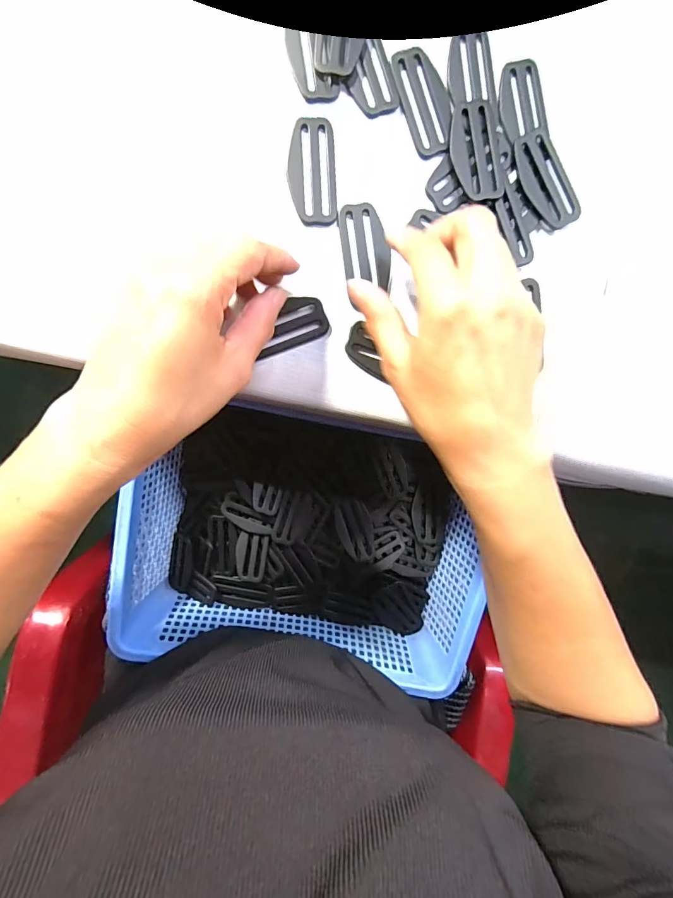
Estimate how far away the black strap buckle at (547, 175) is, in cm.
26.0
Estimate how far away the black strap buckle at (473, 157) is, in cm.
25.3
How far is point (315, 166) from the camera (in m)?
0.246
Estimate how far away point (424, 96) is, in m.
0.249
